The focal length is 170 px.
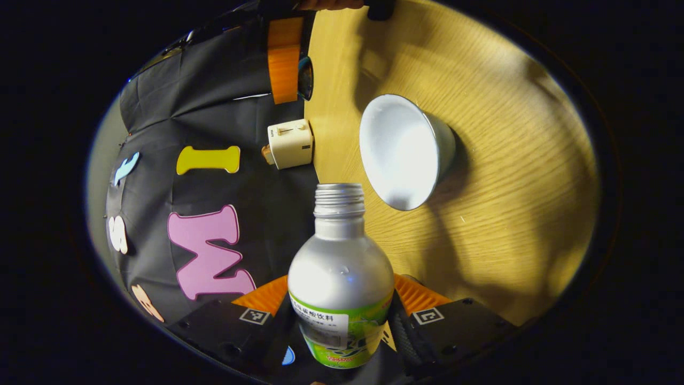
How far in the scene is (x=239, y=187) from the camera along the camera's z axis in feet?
1.711

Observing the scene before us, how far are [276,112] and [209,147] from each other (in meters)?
0.298

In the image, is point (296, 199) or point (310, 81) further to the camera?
point (296, 199)

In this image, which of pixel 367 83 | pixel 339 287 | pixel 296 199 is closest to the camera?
pixel 339 287

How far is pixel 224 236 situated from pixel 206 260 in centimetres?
11.7

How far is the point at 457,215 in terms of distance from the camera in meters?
0.114

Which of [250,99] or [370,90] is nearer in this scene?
[370,90]

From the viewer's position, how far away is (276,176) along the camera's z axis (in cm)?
57.7

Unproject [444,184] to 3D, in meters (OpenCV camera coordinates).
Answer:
(0.083, -0.011, 0.121)

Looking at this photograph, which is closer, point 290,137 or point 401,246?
point 401,246

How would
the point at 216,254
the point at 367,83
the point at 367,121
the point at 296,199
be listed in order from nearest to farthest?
the point at 367,121, the point at 367,83, the point at 216,254, the point at 296,199

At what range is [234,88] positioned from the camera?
1.417ft

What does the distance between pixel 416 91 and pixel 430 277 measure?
0.217 metres

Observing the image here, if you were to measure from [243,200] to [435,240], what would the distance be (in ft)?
1.844

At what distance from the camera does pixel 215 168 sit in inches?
18.89

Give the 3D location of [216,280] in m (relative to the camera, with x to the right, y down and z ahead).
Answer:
(-0.386, 0.295, 0.356)

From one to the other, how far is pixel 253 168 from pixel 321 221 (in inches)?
22.27

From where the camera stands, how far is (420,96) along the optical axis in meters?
0.105

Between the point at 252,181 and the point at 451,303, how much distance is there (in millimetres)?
620

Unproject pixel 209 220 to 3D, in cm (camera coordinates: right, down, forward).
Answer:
(-42.5, 8.8, 42.2)

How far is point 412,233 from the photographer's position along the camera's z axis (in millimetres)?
183

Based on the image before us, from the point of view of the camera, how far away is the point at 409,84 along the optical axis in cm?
10.7

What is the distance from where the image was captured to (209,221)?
16.62 inches
